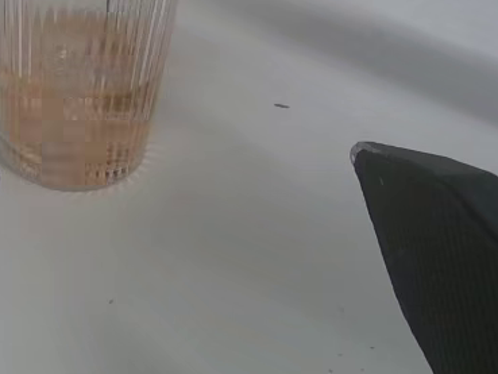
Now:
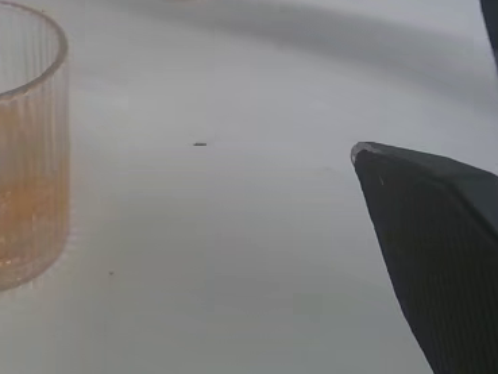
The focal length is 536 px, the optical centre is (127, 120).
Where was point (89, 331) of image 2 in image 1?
[149, 241]
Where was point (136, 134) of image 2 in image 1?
[222, 83]
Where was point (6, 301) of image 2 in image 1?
[72, 202]
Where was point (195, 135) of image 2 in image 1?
[279, 95]
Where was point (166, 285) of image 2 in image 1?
[229, 219]
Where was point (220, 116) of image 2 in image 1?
[308, 83]
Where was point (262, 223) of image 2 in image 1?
[334, 186]
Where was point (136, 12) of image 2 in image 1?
out of view
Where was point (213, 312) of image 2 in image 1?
[272, 252]
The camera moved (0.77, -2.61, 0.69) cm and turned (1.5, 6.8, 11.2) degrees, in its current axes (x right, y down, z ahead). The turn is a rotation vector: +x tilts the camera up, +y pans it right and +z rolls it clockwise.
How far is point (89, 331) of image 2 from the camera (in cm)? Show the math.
In image 1: (149, 241)
Lens distortion: small
Corrected for the turn = (149, 241) rotated by (-1.5, -6.8, -11.2) degrees = (110, 255)
Parallax in y = 255 - 331 = -76 px
Pixels from centre = 255 - 120 = 135 px
Depth = (focal length * move down - pixels from centre * move ahead) / parallax = (536 * (-2.61) - 135 * 0.69) / (-76) = (-1398.96 - 93.15) / (-76) = -1492.11 / (-76) = 19.6 cm
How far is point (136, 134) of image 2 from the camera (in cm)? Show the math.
In image 1: (222, 83)
Lens distortion: small
Corrected for the turn = (222, 83) rotated by (-1.5, -6.8, -11.2) degrees = (150, 86)
Parallax in y = 86 - 134 = -48 px
Pixels from centre = 86 - 120 = -34 px
Depth = (focal length * move down - pixels from centre * move ahead) / parallax = (536 * (-2.61) - (-34) * 0.69) / (-48) = (-1398.96 - (-23.46)) / (-48) = -1375.5 / (-48) = 28.7 cm
